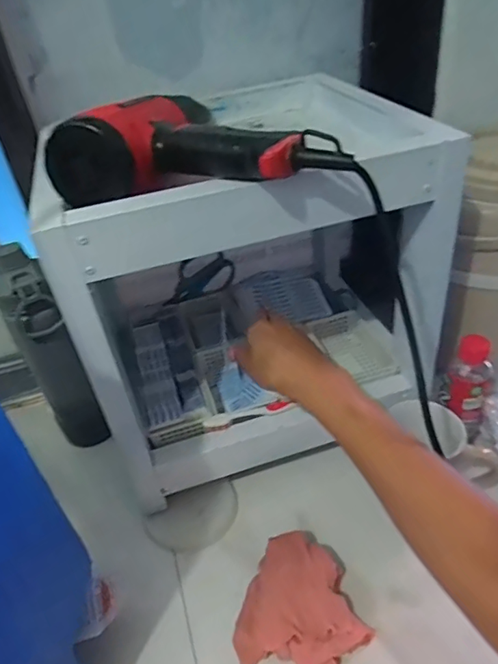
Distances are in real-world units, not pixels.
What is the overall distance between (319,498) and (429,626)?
0.156 meters

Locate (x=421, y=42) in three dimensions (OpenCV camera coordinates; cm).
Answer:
(21.2, -35.6, 62.0)

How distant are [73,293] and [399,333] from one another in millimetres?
357

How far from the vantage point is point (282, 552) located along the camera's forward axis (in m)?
0.499

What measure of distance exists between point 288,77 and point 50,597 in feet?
2.013

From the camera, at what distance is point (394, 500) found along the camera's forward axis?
0.375 meters

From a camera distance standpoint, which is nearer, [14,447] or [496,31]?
[14,447]

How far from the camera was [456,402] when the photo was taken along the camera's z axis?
579mm

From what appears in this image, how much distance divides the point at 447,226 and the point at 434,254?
0.032m

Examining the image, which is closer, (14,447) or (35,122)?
(14,447)

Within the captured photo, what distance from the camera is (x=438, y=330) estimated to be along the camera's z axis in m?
0.532

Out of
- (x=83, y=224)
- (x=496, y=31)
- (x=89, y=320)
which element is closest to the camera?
(x=83, y=224)

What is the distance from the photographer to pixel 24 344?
0.564m

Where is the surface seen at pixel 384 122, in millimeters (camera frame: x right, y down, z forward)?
(130, -201, 484)

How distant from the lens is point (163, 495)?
55.3 centimetres

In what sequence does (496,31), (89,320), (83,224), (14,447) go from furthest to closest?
(496,31) > (89,320) > (83,224) > (14,447)

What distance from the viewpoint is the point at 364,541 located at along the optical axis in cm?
52.8

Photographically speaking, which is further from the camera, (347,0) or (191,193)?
(347,0)

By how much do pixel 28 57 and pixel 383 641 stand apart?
2.305 ft

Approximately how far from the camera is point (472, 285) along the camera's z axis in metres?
0.603

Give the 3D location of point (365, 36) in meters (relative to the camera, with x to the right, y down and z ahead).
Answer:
(0.148, -0.376, 0.642)

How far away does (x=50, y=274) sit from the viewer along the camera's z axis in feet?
1.241

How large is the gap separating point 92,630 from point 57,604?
0.212ft
